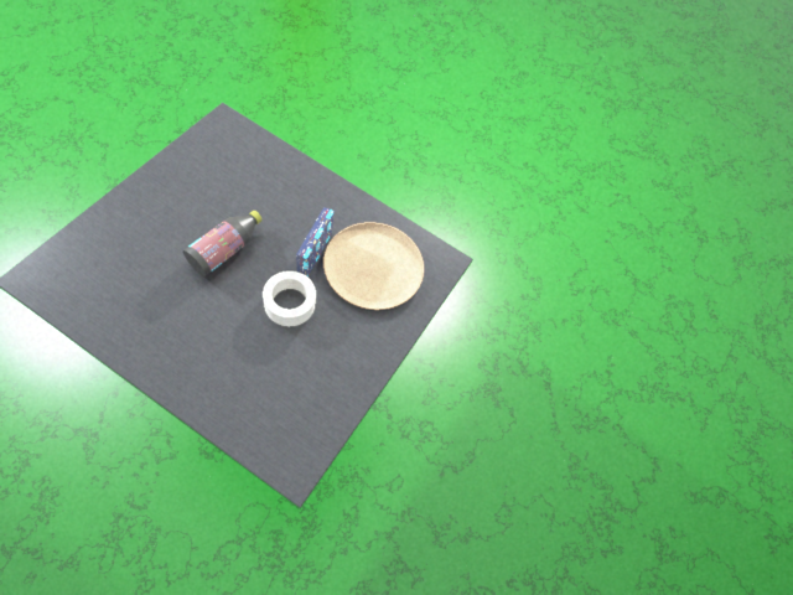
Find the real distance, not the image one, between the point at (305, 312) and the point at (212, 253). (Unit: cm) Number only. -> 24
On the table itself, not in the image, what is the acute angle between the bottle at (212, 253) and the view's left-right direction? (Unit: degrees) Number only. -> 50
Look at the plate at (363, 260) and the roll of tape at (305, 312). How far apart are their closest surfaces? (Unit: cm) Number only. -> 4
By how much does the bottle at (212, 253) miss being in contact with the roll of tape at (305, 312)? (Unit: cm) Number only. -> 11
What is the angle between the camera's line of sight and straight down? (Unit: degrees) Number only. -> 29
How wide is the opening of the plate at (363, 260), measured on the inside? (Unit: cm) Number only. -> 23
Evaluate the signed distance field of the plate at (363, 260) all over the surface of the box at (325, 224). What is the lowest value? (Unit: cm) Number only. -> 1
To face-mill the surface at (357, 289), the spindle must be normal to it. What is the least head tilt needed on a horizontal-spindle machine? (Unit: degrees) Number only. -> 89
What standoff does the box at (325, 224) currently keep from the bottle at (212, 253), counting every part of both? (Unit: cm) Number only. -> 12
